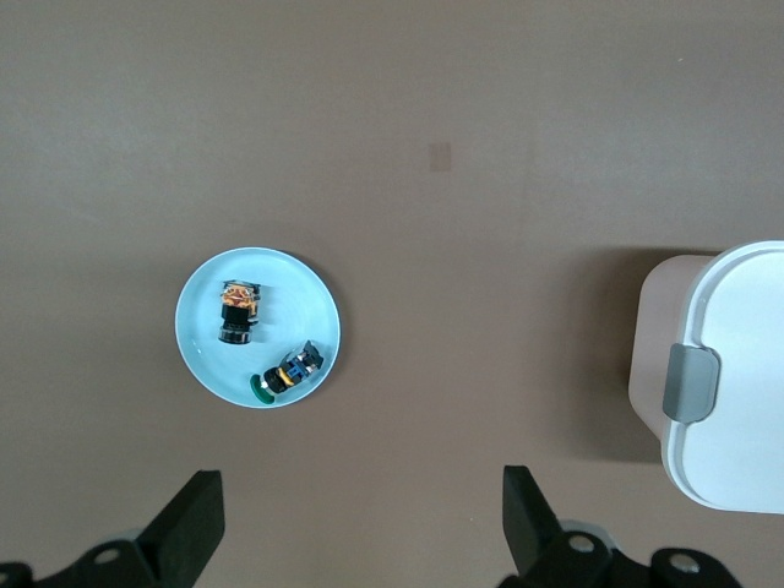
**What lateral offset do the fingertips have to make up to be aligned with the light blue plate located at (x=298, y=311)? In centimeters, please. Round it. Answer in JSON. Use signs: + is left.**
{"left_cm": 10}

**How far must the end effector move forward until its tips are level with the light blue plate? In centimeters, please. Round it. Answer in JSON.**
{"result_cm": 38}

